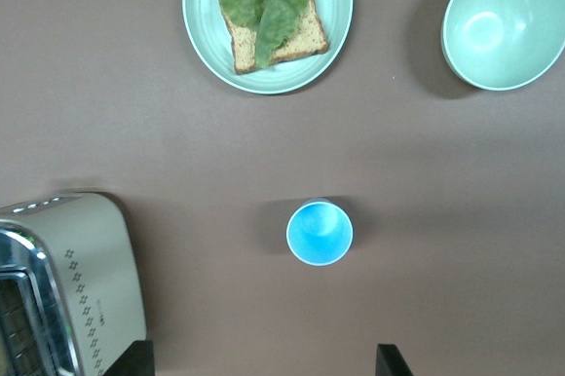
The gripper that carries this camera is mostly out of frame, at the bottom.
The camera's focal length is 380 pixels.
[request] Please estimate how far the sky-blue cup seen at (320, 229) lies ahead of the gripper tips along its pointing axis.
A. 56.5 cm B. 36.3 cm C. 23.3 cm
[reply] B. 36.3 cm
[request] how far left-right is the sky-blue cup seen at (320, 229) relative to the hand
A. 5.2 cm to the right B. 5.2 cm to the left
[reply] A. 5.2 cm to the right
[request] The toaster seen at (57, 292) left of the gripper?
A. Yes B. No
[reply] A. Yes
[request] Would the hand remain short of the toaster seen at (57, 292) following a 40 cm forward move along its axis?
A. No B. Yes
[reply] A. No
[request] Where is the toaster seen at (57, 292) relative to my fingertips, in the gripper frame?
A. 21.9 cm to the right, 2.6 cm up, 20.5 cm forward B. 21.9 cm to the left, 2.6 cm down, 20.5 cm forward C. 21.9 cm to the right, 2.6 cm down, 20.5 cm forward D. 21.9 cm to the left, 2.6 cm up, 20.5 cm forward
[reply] B. 21.9 cm to the left, 2.6 cm down, 20.5 cm forward
